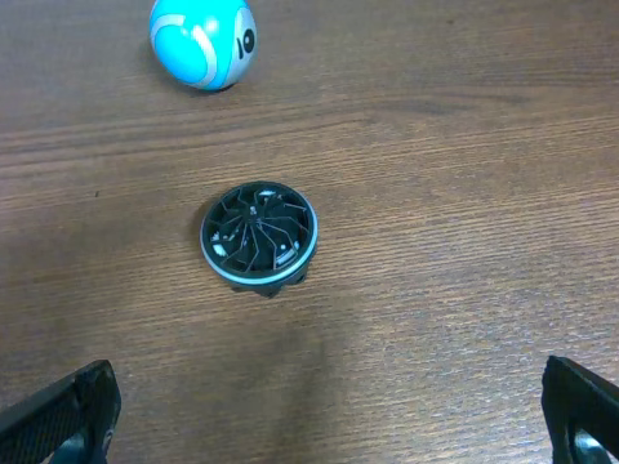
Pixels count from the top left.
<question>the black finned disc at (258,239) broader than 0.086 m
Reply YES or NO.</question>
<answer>NO</answer>
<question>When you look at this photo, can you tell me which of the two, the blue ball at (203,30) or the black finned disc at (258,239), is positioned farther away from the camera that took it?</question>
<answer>blue ball</answer>
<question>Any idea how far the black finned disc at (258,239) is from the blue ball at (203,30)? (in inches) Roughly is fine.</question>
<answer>5</answer>
